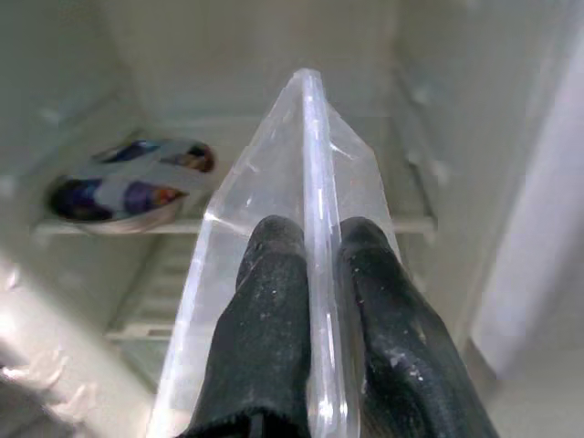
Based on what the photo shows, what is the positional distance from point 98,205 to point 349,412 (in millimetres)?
327

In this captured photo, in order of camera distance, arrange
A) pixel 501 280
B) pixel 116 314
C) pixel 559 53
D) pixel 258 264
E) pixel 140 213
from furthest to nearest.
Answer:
1. pixel 116 314
2. pixel 140 213
3. pixel 501 280
4. pixel 559 53
5. pixel 258 264

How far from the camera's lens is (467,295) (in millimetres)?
235

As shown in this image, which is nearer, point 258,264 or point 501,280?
point 258,264

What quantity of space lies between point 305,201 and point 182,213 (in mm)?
265

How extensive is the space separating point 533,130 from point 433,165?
14.0 centimetres

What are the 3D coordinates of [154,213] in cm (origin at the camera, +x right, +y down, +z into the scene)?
(-11.8, 0.0, 31.8)

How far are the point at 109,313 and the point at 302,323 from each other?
471 mm

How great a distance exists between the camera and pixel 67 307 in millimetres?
398

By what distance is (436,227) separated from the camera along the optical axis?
0.948 ft

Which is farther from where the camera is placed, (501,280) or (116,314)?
(116,314)

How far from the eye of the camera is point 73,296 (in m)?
0.405

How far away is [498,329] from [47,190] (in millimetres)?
411

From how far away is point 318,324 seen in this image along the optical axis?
6.9cm

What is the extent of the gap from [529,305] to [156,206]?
0.277 meters

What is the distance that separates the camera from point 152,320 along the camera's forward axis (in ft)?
1.414

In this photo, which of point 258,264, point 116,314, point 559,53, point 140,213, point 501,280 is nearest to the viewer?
point 258,264

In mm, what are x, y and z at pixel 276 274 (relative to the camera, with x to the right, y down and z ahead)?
(-2, 11, 65)

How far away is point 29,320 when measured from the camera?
1.162 ft

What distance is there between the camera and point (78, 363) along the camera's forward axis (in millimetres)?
412

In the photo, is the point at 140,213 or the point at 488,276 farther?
the point at 140,213

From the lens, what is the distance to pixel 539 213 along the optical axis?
157 millimetres

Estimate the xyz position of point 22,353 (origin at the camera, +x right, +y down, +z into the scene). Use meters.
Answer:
(-0.256, 0.135, 0.349)
